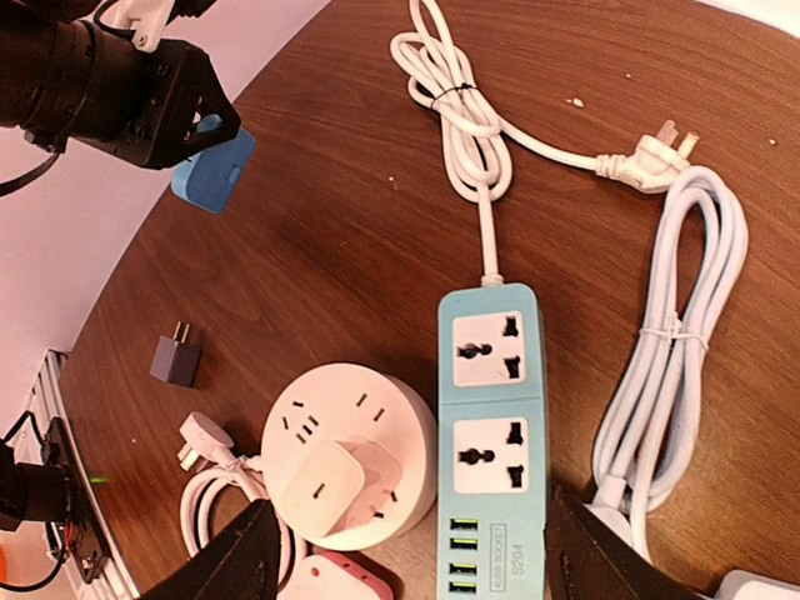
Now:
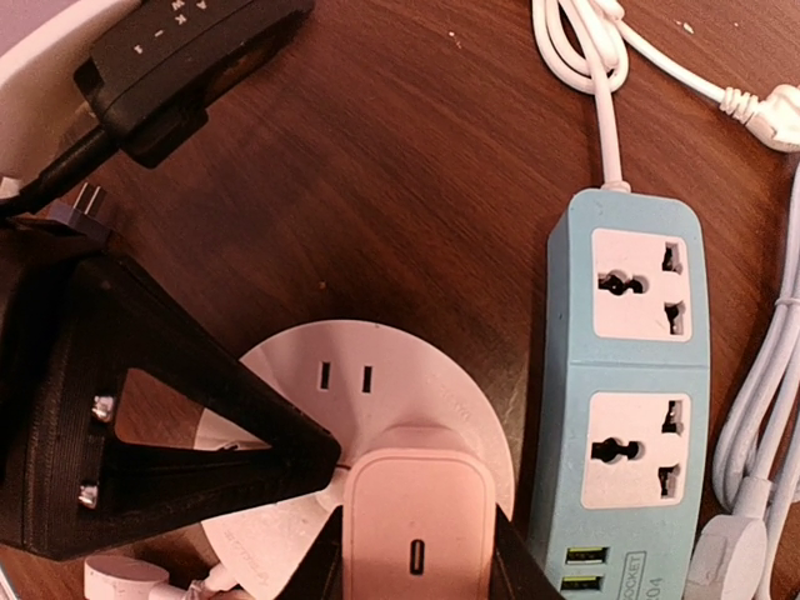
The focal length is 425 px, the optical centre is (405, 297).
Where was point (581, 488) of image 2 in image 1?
[453, 479]
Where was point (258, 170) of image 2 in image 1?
[283, 304]
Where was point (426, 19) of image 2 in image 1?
[374, 169]
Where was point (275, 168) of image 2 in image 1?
[293, 301]
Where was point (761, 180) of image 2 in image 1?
[642, 226]
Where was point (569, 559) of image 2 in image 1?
[453, 526]
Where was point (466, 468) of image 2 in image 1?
[339, 455]
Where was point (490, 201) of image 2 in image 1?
[417, 304]
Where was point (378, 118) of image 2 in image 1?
[348, 257]
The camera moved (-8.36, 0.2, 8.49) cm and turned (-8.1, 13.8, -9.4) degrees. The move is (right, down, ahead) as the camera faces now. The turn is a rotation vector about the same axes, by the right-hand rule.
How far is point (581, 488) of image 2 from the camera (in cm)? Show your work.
Same point in image 1: (453, 479)
Lens distortion: too large to triangulate
Estimated depth ≈ 10.4 cm
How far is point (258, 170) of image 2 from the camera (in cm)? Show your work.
Same point in image 1: (283, 304)
Lens distortion: too large to triangulate
Estimated depth ≈ 17.6 cm
